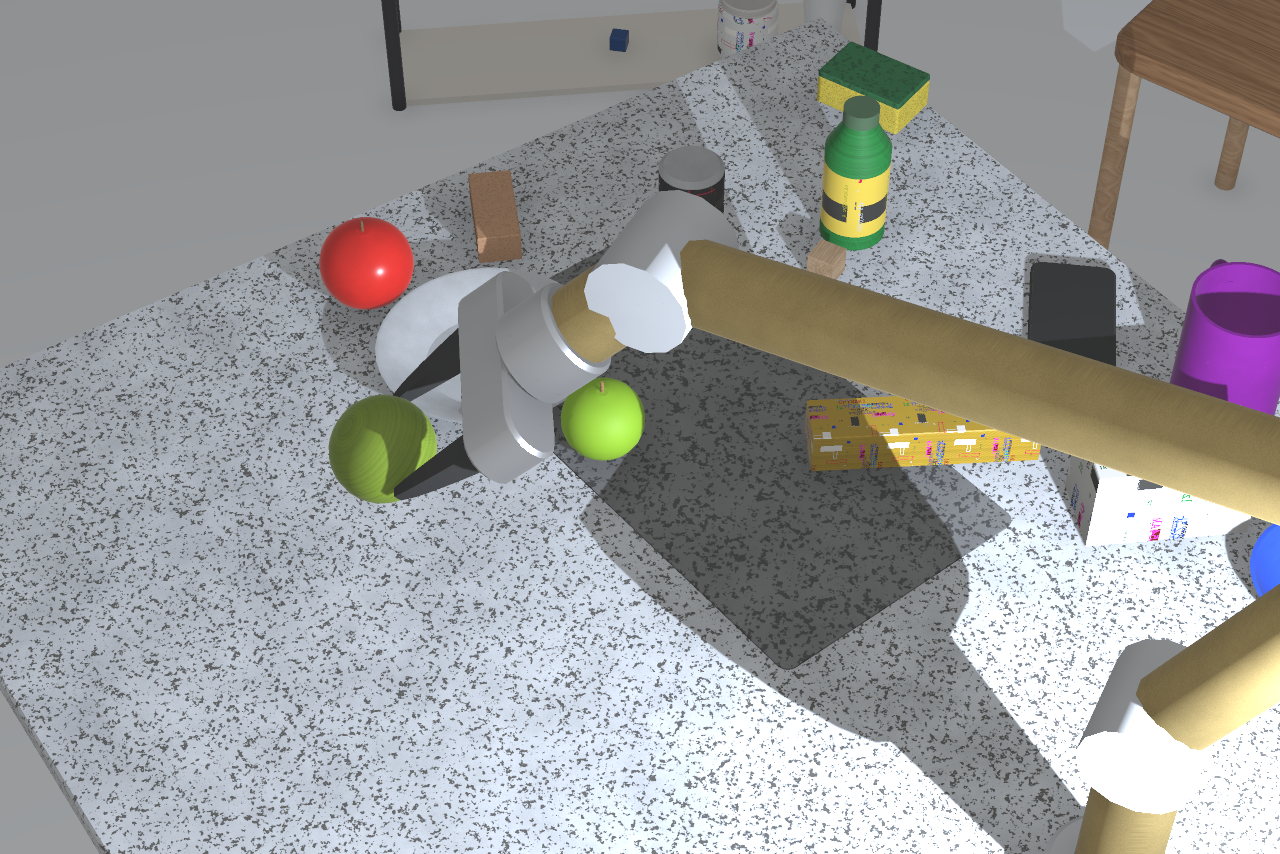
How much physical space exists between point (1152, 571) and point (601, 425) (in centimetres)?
42.6

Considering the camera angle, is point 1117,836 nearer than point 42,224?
Yes

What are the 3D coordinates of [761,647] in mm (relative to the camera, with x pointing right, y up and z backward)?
(88, -159, -1635)

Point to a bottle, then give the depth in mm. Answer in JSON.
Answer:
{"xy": [856, 177], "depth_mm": 1873}

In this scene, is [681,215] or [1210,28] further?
[1210,28]

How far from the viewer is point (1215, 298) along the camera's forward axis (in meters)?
1.78

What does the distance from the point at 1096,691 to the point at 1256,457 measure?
468 mm

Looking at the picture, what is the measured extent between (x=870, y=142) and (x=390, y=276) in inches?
16.06

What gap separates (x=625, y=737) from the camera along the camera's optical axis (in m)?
1.58

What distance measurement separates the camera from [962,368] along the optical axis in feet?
4.16

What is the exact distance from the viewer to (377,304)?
1.85 m

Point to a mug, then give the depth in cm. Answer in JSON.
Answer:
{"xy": [1228, 352], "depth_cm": 171.3}

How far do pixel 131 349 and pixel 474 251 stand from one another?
29.9 cm

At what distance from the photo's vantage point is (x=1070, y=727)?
158.7cm

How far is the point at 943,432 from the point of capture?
1.73 meters

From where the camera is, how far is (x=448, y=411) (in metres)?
1.78

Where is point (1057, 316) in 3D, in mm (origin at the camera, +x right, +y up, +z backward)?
(343, 91, -1862)

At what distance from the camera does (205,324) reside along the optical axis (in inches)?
73.69

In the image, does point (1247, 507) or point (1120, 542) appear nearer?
point (1247, 507)
